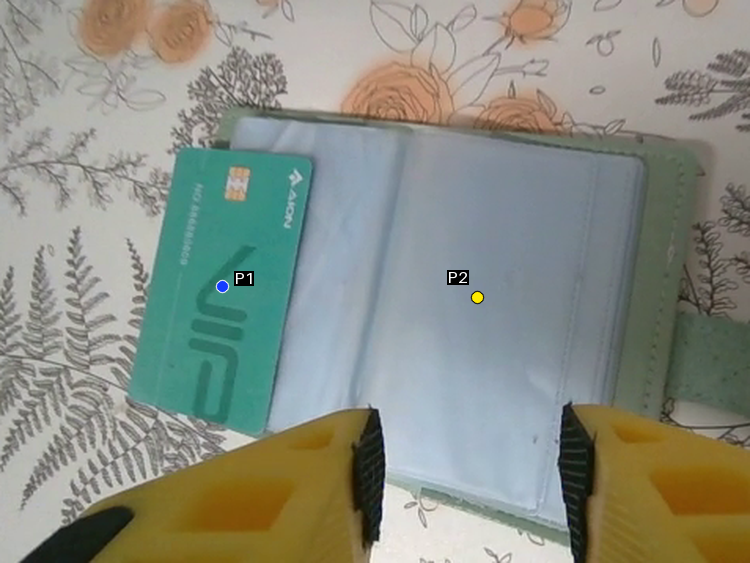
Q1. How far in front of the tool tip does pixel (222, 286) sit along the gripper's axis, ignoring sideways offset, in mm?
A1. 97

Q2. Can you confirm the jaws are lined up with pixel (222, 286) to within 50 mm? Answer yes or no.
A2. no

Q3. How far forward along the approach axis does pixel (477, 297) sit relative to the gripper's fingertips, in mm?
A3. 73

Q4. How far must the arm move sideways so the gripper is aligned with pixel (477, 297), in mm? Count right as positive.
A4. 3

